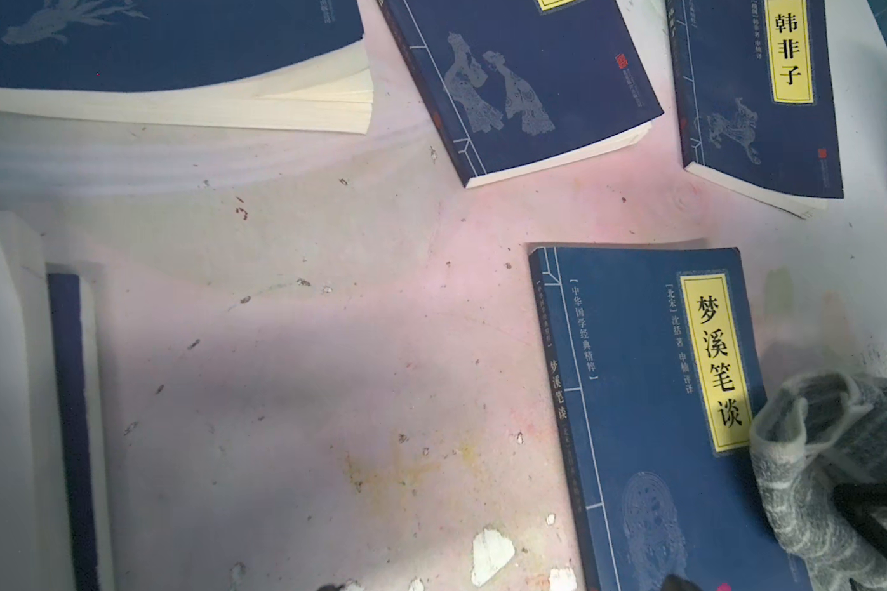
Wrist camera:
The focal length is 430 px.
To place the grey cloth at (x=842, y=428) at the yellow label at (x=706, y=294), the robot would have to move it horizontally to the left in the image.
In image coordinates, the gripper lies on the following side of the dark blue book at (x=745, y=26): left.
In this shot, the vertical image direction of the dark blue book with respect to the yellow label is up.
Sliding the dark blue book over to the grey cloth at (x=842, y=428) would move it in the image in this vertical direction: down.
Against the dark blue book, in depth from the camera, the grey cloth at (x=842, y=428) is closer.
